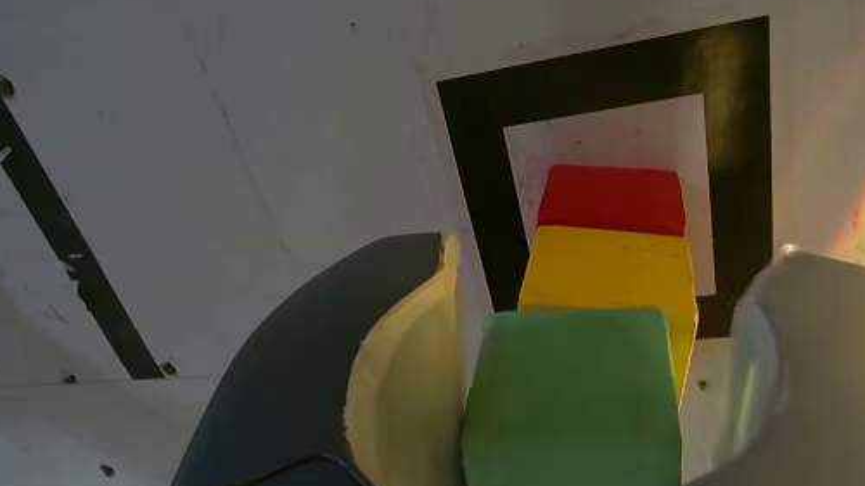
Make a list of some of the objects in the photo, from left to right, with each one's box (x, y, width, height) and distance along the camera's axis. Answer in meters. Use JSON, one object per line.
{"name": "yellow block", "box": [519, 227, 178, 169], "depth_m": 0.170}
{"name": "red block", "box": [536, 164, 149, 73], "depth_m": 0.196}

